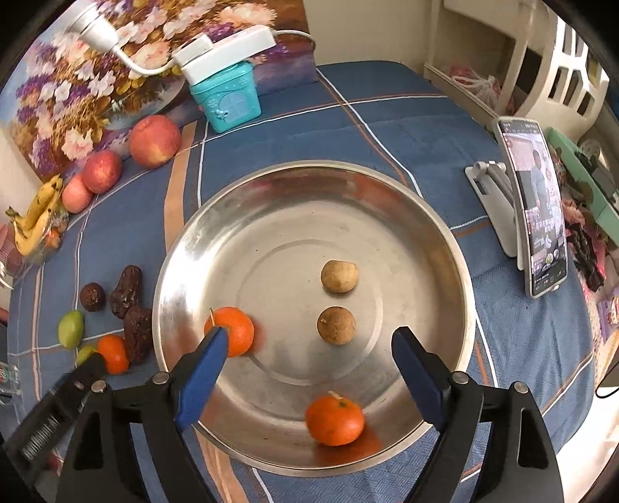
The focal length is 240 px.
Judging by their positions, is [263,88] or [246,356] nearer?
[246,356]

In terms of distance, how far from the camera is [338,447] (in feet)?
0.38

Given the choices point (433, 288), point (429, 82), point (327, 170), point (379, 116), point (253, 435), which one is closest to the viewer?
point (253, 435)

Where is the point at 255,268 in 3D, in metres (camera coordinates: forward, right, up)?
(0.189, -0.043, -0.002)

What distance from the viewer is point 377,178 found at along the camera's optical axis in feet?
0.56

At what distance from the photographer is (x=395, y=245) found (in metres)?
0.18

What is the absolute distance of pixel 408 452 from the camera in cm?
12.1

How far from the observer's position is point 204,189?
0.22m

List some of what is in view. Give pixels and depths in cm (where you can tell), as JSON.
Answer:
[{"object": "steel plate", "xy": [433, 217], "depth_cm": 15.2}, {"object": "phone", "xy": [536, 205]}, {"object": "teal box", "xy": [228, 99], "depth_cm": 22.7}]

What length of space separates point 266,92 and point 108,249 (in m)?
0.32

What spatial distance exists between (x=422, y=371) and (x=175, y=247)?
185mm

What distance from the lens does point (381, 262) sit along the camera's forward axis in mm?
177

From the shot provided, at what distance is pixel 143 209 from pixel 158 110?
0.18 m

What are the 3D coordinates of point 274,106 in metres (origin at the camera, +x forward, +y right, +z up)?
(0.276, -0.048, 0.221)

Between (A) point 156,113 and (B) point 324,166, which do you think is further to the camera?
(A) point 156,113

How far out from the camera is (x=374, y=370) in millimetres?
150

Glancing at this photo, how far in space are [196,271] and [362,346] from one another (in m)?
0.14

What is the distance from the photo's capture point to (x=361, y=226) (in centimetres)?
18.7
